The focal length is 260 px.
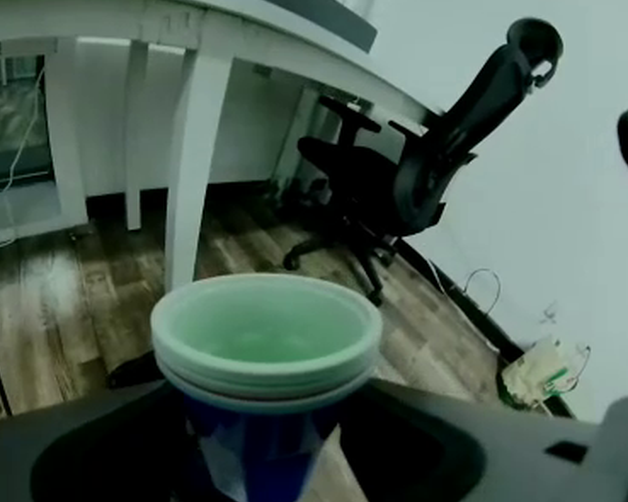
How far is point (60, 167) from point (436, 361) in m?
1.59

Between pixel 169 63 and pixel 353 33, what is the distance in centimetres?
76.9

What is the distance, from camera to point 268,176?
4.551 ft

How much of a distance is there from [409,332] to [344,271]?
0.40 metres

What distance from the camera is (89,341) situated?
0.49 m

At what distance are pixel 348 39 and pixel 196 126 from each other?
1.02 meters

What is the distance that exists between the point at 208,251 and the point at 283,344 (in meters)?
0.94

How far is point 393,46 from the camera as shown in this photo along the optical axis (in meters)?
1.12

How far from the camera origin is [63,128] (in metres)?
0.52

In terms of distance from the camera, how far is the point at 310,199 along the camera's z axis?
1.65m

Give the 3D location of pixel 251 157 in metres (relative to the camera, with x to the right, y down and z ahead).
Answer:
(-0.303, -0.471, 1.215)

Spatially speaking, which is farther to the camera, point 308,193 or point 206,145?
point 308,193

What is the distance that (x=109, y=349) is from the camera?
0.51 metres

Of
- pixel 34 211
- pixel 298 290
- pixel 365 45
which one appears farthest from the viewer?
pixel 365 45

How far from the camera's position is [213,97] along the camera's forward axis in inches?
11.75

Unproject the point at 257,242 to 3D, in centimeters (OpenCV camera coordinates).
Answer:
(-24.7, -3.9, 111.7)

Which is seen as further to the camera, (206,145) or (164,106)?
(164,106)

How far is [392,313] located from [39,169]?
5.550 ft

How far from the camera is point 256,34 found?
272 millimetres

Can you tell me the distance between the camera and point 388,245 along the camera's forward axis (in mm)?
1376

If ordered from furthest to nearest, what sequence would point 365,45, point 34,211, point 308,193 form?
point 308,193 > point 365,45 > point 34,211

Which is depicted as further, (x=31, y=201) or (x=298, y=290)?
(x=31, y=201)

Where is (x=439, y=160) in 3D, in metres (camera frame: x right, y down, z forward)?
(0.421, -0.295, 0.814)
